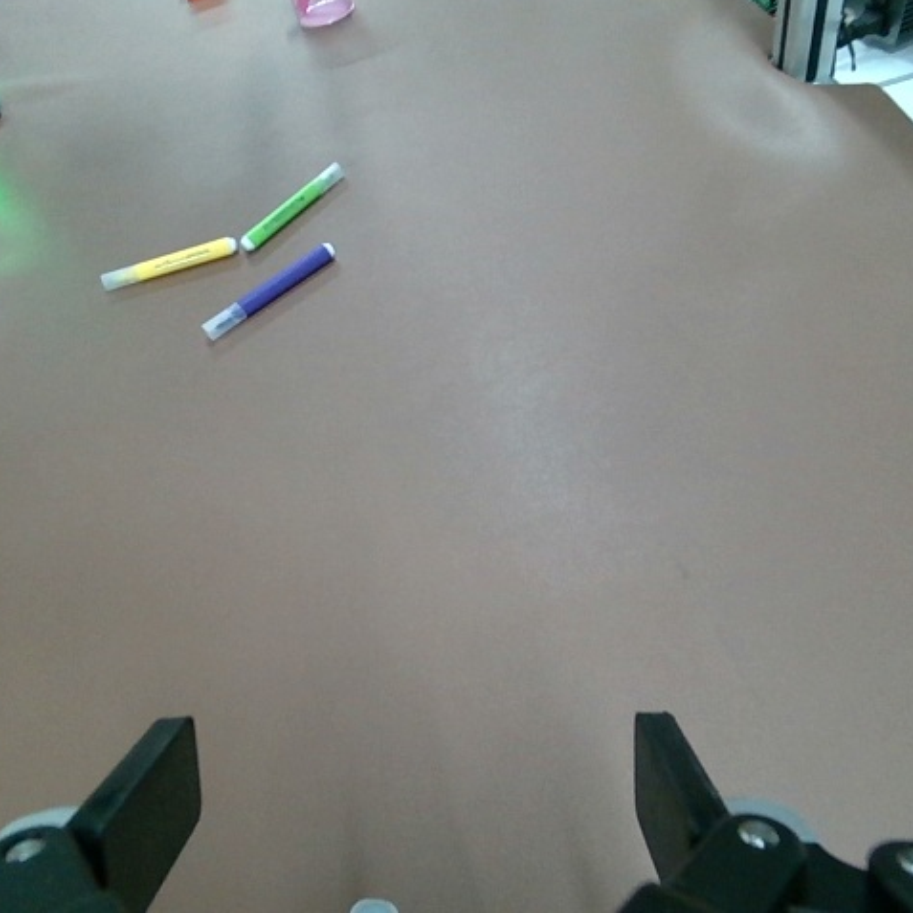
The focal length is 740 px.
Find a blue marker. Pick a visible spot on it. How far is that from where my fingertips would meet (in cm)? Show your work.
Where the fingertips would meet: at (417, 726), depth ≈ 16.4 cm
Blue marker: at (267, 291), depth ≈ 62.6 cm
Forward = object depth - fingertip depth = 62.6 - 16.4 = 46.2 cm
Right of the fingertips ≈ -15.7 cm
Down from the fingertips ≈ -19.9 cm
Distance = sqrt(forward^2 + right^2 + down^2) = sqrt(46.2^2 + (-15.7)^2 + (-19.9)^2) = 52.7 cm
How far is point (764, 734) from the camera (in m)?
0.34
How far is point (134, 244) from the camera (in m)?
0.74
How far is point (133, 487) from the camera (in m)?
0.53
